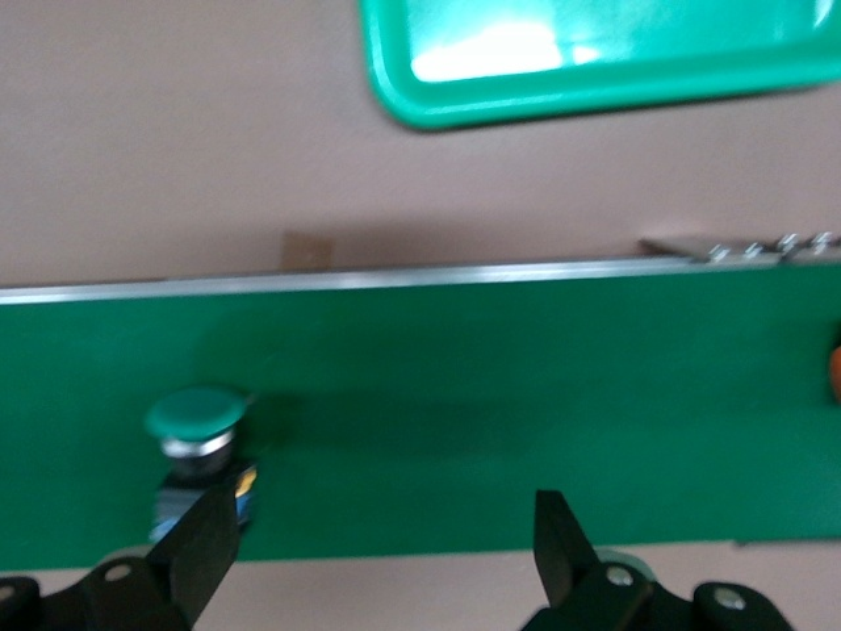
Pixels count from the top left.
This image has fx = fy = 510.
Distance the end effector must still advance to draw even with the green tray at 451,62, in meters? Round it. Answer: About 0.12 m.
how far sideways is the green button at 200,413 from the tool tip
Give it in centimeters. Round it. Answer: 9 cm to the left.
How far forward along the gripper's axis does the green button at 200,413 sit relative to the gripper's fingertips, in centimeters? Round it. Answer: Roughly 7 cm.
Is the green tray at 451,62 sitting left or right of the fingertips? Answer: Right, as far as I can tell.
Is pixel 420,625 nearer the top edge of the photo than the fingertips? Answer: No.
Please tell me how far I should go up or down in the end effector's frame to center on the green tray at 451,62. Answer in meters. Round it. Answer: It's 0.18 m up.
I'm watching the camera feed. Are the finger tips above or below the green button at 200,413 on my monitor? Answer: In the camera image, the finger tips are below the green button at 200,413.
